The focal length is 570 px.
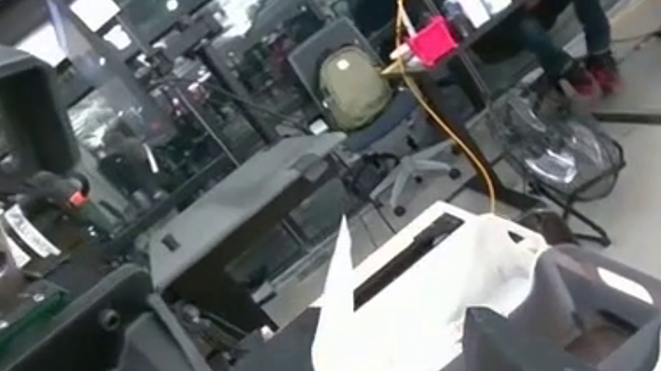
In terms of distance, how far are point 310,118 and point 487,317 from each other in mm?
3607

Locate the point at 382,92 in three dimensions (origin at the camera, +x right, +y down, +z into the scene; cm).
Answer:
(31.4, -55.1, 344.8)

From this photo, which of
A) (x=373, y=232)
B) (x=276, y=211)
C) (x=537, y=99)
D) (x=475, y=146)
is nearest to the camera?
(x=276, y=211)

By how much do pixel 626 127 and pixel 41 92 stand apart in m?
2.855

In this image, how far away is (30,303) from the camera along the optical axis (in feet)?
0.436

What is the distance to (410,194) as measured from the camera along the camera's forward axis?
3.635 metres

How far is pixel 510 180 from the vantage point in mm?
2633

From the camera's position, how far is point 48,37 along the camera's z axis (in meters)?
3.264

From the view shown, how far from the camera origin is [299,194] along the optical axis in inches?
43.95

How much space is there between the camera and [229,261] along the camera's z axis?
1067 millimetres

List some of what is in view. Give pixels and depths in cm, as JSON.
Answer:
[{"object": "white sheet", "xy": [412, 319], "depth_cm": 58.1}]

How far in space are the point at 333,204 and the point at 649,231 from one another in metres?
2.208

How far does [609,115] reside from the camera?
2.804 metres

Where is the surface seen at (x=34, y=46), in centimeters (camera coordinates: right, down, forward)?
(-163.9, -76.3, 325.2)

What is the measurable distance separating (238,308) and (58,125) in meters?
0.978

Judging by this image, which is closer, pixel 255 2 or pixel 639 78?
pixel 639 78

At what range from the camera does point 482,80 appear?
130.95 inches

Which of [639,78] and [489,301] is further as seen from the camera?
[639,78]
